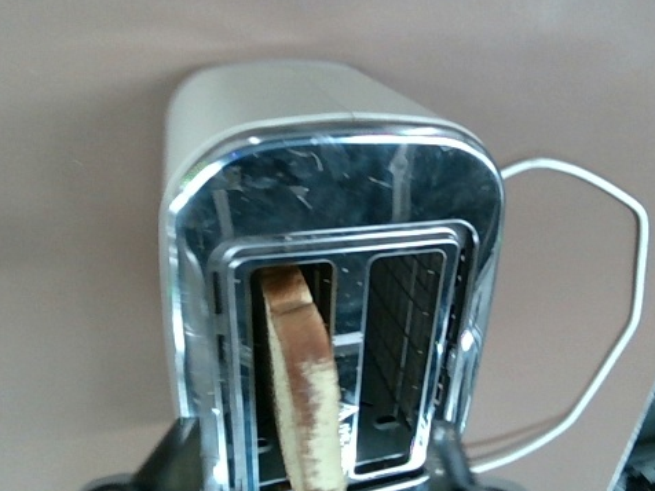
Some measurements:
Comparing how far the toaster @ x=324, y=180 and point x=271, y=488 are from the camera, the nearer is the toaster @ x=324, y=180.
From the viewpoint of this photo, point x=581, y=63 is 41.5cm away.
In camera coordinates, the bread @ x=302, y=392 has a depth of 21.2cm.
